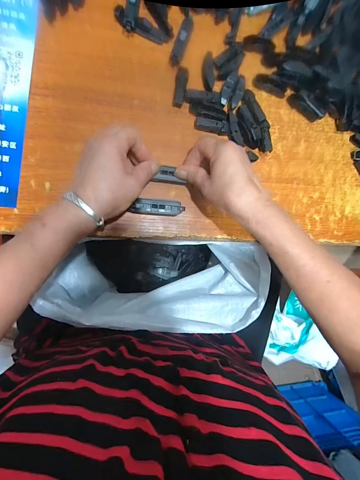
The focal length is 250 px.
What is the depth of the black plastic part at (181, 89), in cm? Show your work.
Opposite edges: (183, 67), (176, 107)
Real size ≈ 5.6 cm
Apparent size = √((183 − 176)² + (107 − 67)²) = 41 px
Distance from the camera = focal length × real size ÷ apparent size = 250 × 5.6 ÷ 41 = 34.1 cm
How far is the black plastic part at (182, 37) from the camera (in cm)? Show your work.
Opposite edges: (190, 16), (172, 66)
Real size ≈ 7.5 cm
Apparent size = √((190 − 172)² + (66 − 16)²) = 53 px
Distance from the camera = focal length × real size ÷ apparent size = 250 × 7.5 ÷ 53 = 35.4 cm
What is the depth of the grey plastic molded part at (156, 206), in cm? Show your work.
Opposite edges: (131, 205), (185, 209)
Real size ≈ 7.3 cm
Apparent size = √((185 − 131)² + (209 − 205)²) = 54 px
Distance from the camera = focal length × real size ÷ apparent size = 250 × 7.3 ÷ 54 = 33.8 cm
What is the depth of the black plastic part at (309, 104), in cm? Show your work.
Opposite edges: (292, 93), (322, 118)
Real size ≈ 5.9 cm
Apparent size = √((322 − 292)² + (118 − 93)²) = 39 px
Distance from the camera = focal length × real size ÷ apparent size = 250 × 5.9 ÷ 39 = 37.8 cm
